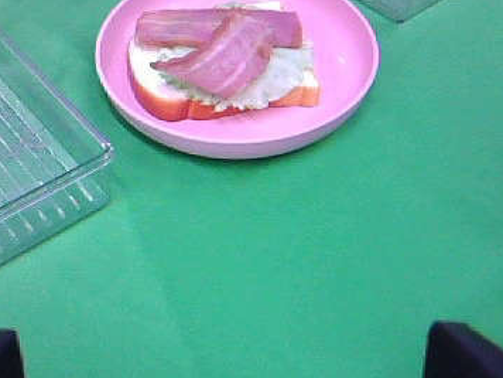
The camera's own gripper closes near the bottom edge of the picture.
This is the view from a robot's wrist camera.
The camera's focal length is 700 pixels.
Input: Gripper needs to go left or right to reach the bacon strip located at (231, 60)? Reply in plain English.
Output: Pretty sure it's right.
Input: Along the direction of approach, how far does the bacon strip located at (231, 60) lie ahead of the tips (mm)? Reply in plain English.
Output: About 391 millimeters along the axis.
